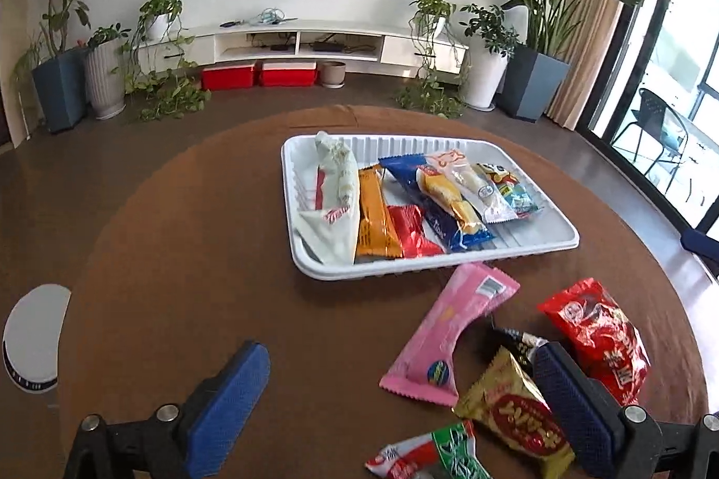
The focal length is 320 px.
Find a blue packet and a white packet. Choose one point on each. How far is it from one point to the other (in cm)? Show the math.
Blue packet: pixel (455, 221), depth ~ 29.9 cm
White packet: pixel (452, 162), depth ~ 34.9 cm
Offset across the image ~ 7.3 cm
Depth offset = 34.9 - 29.9 = 5.0 cm
Straight-line distance = sqrt(offset across the image**2 + depth offset**2) = sqrt(7.3**2 + 5.0**2) = 8.8 cm
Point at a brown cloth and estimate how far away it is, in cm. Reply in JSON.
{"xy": [191, 273], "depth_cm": 23.0}
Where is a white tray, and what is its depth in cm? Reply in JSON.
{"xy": [545, 232], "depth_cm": 35.3}
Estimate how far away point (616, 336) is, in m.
0.210
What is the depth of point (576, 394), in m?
0.074
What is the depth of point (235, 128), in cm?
40.4
